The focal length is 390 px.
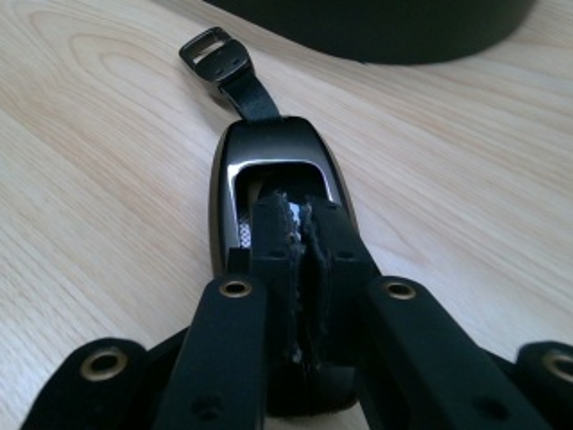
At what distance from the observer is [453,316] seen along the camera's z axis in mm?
112

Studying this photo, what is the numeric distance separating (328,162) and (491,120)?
86mm

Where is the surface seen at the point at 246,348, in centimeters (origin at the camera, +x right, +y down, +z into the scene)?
(-0.6, 1.9, 5.6)

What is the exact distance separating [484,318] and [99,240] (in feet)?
0.38

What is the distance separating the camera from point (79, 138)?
5.46 inches

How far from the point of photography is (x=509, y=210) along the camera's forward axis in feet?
0.43

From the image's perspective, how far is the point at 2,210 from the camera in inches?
4.80

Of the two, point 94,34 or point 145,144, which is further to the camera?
point 94,34

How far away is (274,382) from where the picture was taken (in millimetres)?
79

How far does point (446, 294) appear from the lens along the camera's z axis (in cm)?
11.6

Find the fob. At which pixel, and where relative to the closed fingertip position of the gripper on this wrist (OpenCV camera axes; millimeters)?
(276, 147), offset (-4, -24, -9)

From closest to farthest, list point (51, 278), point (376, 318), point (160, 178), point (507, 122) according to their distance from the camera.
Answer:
point (376, 318) < point (51, 278) < point (160, 178) < point (507, 122)

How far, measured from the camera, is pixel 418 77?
163 mm

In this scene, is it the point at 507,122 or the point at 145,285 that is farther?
the point at 507,122

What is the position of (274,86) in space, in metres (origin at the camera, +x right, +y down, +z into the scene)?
(-0.005, -0.052, 0.157)

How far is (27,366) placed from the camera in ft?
0.32

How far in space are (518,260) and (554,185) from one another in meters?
0.04

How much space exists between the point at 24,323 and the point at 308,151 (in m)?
0.09
